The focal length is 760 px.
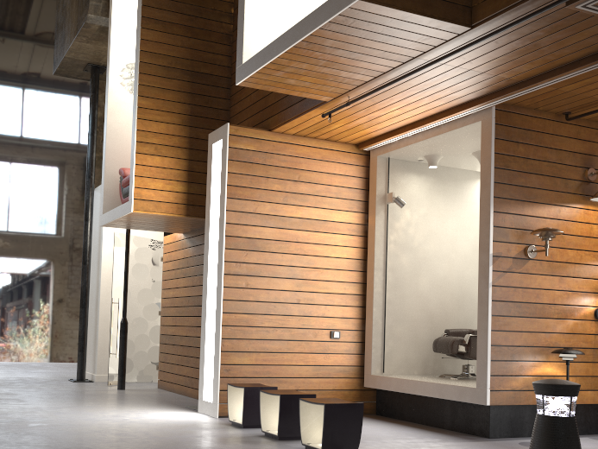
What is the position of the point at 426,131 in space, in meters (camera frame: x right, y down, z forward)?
(1.30, -0.94, 7.97)

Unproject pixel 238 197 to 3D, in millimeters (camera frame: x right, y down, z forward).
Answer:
(-639, -283, 8095)

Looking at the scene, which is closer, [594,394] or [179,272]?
[594,394]

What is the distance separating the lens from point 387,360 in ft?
28.0

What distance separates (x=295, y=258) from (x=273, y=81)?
2278 millimetres

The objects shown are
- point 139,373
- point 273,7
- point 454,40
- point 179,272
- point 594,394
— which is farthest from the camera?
point 139,373

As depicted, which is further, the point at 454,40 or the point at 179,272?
the point at 179,272

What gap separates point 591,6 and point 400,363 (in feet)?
15.5

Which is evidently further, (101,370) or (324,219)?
(101,370)

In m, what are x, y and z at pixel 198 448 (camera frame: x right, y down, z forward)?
(-0.77, 1.72, 5.72)

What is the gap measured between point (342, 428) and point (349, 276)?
3086 mm

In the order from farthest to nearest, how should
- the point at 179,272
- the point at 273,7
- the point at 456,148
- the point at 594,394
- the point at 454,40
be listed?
the point at 179,272 → the point at 456,148 → the point at 594,394 → the point at 273,7 → the point at 454,40

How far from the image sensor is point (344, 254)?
8626 mm

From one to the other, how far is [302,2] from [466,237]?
3.62 metres

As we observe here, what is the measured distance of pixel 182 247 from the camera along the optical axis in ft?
34.8

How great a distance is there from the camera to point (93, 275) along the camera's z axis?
12.5 meters

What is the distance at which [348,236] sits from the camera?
8.67m

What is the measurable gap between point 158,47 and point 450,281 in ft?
14.4

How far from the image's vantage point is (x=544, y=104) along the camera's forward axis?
7181 mm

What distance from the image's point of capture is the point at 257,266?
26.6 feet

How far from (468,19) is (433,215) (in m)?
3.79

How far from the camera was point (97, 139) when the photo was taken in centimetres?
1304

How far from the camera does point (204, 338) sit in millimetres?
8196
